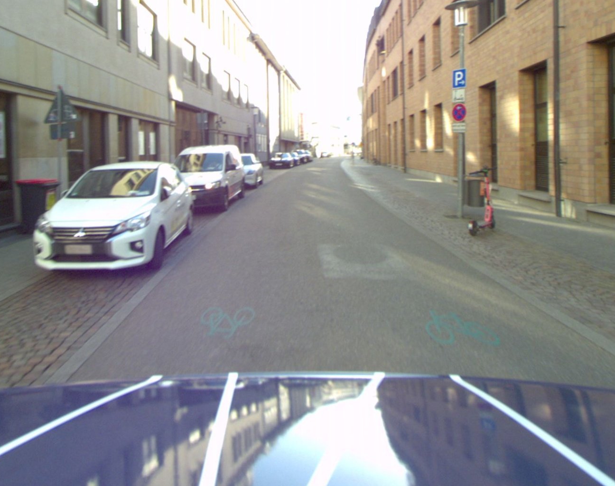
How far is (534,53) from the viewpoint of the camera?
10.9 m

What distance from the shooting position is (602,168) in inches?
367

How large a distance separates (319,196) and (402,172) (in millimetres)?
15659

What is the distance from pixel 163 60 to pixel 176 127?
122 inches

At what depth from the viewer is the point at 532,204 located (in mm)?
11974

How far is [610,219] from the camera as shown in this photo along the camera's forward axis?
29.3ft

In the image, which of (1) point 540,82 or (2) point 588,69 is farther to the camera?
(1) point 540,82

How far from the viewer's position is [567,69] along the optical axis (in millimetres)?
9675

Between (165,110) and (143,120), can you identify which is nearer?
(143,120)

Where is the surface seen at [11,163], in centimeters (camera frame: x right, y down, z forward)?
(-575, -146, 739)

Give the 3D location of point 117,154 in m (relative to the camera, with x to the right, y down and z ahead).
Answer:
(-5.81, -2.61, 12.12)

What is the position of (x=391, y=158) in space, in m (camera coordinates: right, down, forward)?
(6.38, -6.91, 35.71)

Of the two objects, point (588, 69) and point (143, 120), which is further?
point (143, 120)

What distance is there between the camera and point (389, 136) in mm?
35388

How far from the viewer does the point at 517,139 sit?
40.5 feet

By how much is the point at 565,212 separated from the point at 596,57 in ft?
10.7

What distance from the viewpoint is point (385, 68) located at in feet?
116

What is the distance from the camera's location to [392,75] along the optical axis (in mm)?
32237

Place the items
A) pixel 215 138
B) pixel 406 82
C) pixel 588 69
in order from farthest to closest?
pixel 406 82 > pixel 215 138 > pixel 588 69

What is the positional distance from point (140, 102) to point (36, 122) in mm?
6254

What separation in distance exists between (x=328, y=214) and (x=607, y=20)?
676 centimetres

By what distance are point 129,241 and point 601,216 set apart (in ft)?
28.4

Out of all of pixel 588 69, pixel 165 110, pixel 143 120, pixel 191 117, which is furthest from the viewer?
pixel 191 117
